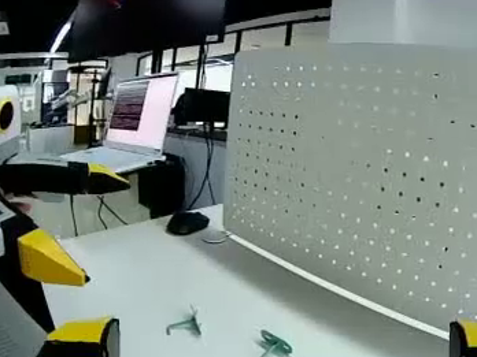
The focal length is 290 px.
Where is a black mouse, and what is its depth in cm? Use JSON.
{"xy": [185, 222], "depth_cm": 59.4}
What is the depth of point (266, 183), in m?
0.498
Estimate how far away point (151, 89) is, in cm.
77.5
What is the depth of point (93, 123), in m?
3.739
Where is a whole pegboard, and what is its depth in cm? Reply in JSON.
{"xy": [450, 183], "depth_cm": 30.1}
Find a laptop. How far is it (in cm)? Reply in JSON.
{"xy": [130, 147], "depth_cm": 79.6}
